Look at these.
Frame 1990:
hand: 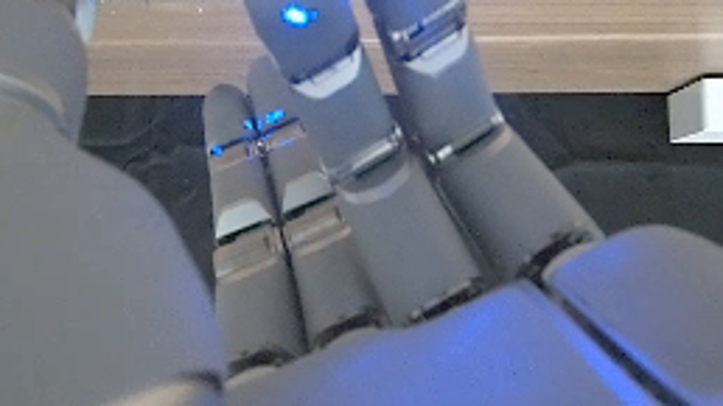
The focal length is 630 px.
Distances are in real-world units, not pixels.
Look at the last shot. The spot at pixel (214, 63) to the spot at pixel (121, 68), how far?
about 8 cm
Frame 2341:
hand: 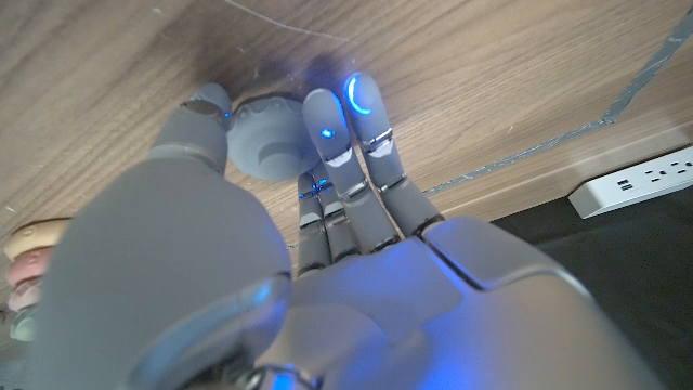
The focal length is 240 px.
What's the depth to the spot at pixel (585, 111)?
about 22 cm
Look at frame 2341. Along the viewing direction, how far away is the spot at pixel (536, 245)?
about 45 cm
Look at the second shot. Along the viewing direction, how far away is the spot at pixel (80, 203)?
about 17 cm
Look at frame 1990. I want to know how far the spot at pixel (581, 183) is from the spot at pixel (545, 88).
about 10 cm
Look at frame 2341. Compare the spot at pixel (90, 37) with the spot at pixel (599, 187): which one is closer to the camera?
the spot at pixel (90, 37)
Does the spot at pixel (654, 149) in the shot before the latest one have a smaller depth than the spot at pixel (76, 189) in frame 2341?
no
